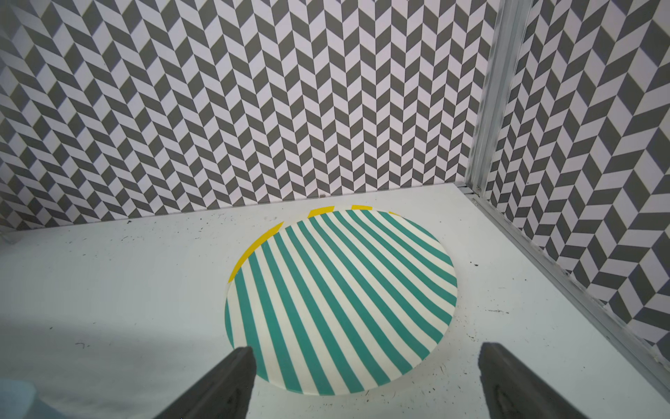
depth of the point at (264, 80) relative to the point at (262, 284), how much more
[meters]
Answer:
0.086 metres
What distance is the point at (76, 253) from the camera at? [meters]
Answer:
0.349 metres
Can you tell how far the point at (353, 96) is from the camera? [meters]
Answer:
0.386 metres
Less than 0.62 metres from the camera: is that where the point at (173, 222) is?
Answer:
yes
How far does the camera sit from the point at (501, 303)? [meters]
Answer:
0.247 metres
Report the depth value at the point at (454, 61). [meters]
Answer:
0.376 metres
